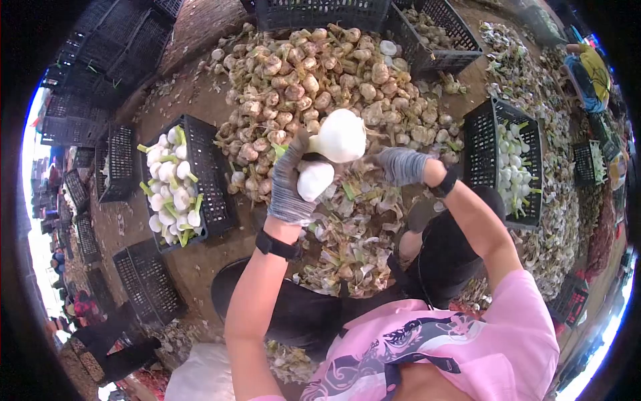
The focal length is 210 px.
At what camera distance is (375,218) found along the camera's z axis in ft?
2.44

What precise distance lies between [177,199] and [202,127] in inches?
12.26

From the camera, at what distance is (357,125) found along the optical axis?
22.9cm

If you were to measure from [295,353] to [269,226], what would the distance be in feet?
2.47

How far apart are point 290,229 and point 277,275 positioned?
0.237 feet

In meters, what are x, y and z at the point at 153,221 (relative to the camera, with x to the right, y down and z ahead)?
(-0.657, 0.058, 0.552)

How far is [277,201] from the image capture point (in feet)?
0.88

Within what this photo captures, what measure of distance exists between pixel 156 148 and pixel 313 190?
0.71 meters

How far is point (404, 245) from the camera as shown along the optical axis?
2.193 ft

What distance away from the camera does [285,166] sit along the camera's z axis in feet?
0.84

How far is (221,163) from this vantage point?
726mm

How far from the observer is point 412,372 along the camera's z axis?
188mm

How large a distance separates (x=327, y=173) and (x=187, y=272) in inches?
38.49

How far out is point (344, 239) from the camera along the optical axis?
72.3cm

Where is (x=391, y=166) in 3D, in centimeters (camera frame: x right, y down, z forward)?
(10.6, -6.7, 33.4)

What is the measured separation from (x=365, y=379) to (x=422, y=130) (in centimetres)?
69.9

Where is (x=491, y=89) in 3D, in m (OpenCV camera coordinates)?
(0.796, -0.567, 0.638)

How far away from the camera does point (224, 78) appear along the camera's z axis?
73.3 cm
